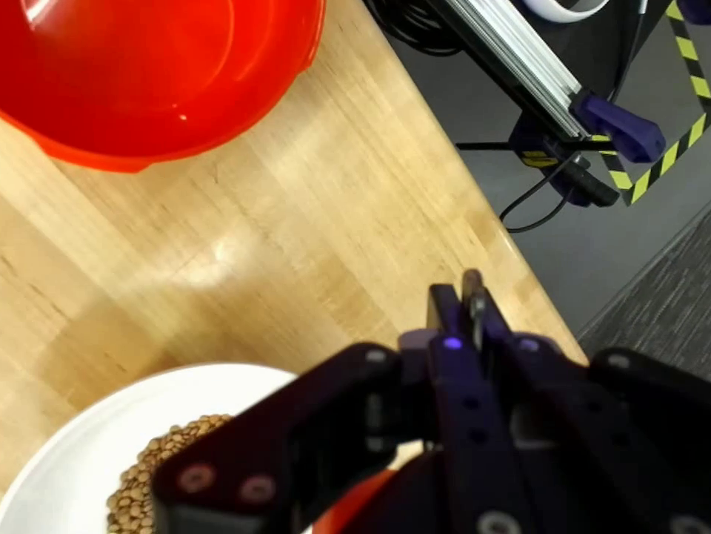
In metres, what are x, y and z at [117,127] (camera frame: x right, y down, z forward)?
(-0.110, -0.064, 0.253)

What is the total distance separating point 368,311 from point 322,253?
0.155 feet

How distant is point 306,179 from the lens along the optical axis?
0.304m

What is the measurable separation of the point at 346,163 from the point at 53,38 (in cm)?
15.2

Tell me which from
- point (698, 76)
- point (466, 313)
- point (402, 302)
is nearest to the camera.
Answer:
point (466, 313)

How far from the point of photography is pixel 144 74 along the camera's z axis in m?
0.263

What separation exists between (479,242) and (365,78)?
126 mm

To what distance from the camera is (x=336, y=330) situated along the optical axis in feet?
1.072

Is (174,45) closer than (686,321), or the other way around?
(174,45)

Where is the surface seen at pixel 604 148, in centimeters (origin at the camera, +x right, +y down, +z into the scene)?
(22.6, -10.7, 48.8)

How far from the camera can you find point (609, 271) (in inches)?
66.10

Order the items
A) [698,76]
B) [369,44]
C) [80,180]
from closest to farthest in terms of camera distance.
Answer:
1. [80,180]
2. [369,44]
3. [698,76]

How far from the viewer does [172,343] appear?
0.966ft

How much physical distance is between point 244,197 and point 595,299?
1.609 m

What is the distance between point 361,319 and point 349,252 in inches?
1.67

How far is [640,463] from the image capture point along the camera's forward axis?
0.081m

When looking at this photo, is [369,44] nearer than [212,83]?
No

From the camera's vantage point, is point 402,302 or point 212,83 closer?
point 212,83

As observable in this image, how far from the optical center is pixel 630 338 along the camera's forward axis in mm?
1771

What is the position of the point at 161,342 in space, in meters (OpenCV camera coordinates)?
(-0.104, 0.040, 0.292)

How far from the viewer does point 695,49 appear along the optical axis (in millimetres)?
1637

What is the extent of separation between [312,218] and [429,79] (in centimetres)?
98.6

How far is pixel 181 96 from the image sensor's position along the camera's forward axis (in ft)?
0.886
